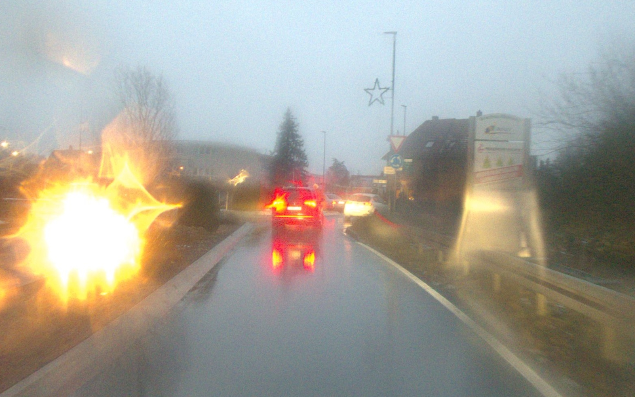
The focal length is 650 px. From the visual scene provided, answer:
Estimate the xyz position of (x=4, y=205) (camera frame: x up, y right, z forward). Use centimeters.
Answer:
(-20, -978, 2096)

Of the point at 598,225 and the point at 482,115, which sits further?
the point at 482,115

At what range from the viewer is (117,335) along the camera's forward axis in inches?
252

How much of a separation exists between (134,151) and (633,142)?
25.8ft

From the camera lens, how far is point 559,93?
51.3 feet

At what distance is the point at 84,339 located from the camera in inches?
249

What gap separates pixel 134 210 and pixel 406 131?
17.3m

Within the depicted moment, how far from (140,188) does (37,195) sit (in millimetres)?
41425

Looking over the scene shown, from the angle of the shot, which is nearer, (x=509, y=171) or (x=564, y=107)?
(x=509, y=171)

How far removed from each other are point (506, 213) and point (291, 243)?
12.7m

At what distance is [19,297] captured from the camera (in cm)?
838

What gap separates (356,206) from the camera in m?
35.5

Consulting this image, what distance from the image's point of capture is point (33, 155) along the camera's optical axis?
26.5 meters

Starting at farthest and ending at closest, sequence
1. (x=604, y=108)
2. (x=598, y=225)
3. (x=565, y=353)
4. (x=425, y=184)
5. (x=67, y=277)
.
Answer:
(x=425, y=184) > (x=604, y=108) > (x=598, y=225) > (x=67, y=277) > (x=565, y=353)

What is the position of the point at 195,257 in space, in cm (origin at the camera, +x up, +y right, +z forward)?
(-115, -249, 1349)

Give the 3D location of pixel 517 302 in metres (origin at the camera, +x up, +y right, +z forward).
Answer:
(-1.38, 2.79, 8.97)

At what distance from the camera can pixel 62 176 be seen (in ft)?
170

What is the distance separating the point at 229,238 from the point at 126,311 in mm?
11150

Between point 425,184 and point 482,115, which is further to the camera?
point 425,184

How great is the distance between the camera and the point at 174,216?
12043mm

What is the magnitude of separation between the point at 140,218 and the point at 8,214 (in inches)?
540

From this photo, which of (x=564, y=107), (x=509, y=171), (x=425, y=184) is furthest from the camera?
(x=425, y=184)

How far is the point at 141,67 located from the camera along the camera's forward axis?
1159 centimetres
